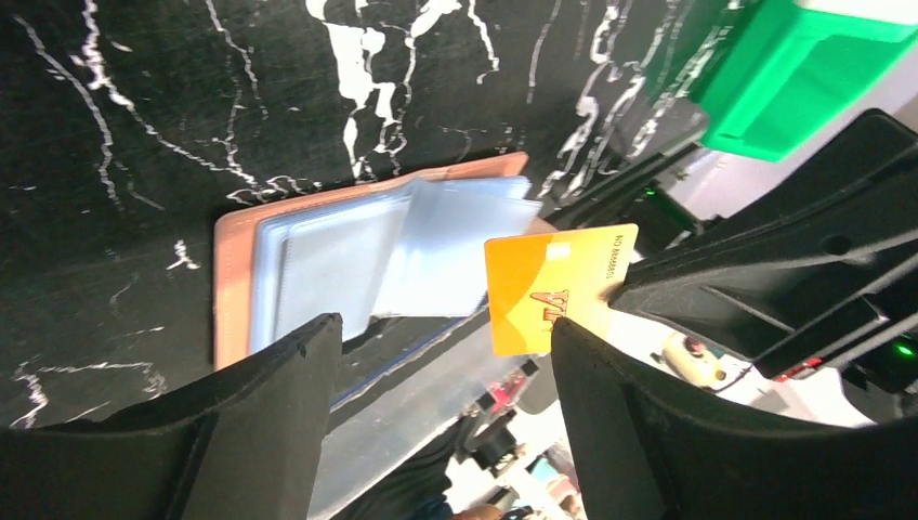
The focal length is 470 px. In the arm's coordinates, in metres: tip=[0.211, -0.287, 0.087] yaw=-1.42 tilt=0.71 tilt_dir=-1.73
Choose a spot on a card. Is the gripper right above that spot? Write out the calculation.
Card: pixel (555, 271)
Going straight down, the gripper lands at: (336, 195)
Error right in the image ≈ 0.049 m
Error up in the image ≈ -0.017 m
Image right, in the arm's axes = (cos(yaw), sin(yaw)) = (cos(-1.42), sin(-1.42)) = (0.150, -0.989)
Image up, in the arm's axes = (-sin(yaw), cos(yaw)) = (0.989, 0.150)
Move = error right * image right + error up * image up = 0.049 * (0.150, -0.989) + (-0.017) * (0.989, 0.150) = (-0.009, -0.051) m
Target = tip + move = (0.211, -0.287) + (-0.009, -0.051) = (0.202, -0.338) m
Distance to move = sqrt((-0.009)^2 + (-0.051)^2) = 0.052 m
Lined up (within 0.02 m)? 0.052 >= 0.02, so no
